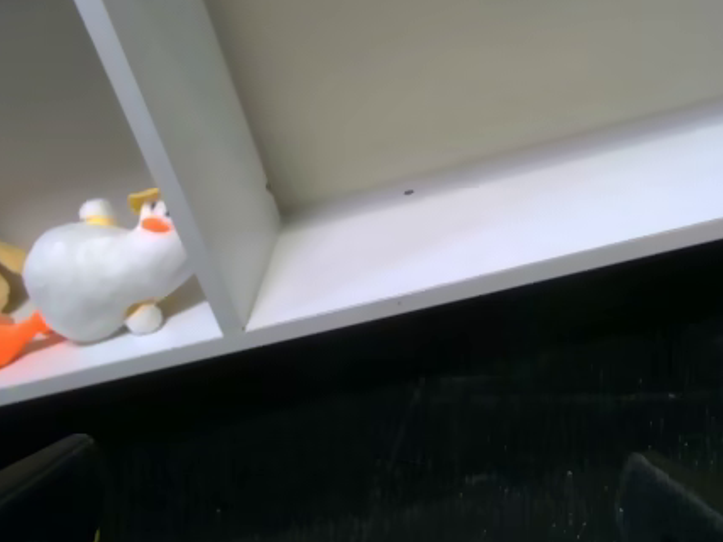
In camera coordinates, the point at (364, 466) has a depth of 326 mm.
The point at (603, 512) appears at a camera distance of 260 mm.
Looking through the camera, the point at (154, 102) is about 280 mm away.
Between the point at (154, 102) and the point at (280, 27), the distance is 187 mm.
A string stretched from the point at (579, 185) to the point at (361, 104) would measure 187 mm.
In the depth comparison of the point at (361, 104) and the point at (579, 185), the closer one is the point at (579, 185).
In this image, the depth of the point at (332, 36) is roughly 436 mm.
